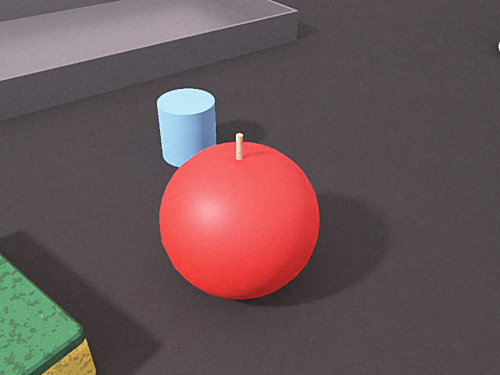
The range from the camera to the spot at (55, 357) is 15.7 centimeters.
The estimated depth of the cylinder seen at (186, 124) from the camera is 27.0 centimeters.
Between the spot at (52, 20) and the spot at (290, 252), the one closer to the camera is the spot at (290, 252).
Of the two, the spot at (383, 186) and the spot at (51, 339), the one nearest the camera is the spot at (51, 339).
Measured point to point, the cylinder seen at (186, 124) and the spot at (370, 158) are 11.3 centimeters apart.
